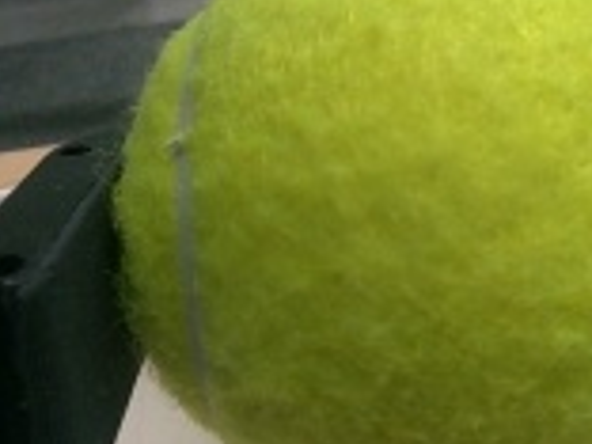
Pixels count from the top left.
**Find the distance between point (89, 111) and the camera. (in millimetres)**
Maybe 1513 millimetres.

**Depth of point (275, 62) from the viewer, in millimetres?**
That's 75 millimetres.

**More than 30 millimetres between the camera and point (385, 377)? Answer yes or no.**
yes

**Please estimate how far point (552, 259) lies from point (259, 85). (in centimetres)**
About 3.0 centimetres apart.

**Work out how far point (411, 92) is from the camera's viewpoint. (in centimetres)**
Point (411, 92) sits about 7.0 centimetres away.

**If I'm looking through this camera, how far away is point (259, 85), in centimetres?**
Somewhere near 7.5 centimetres.

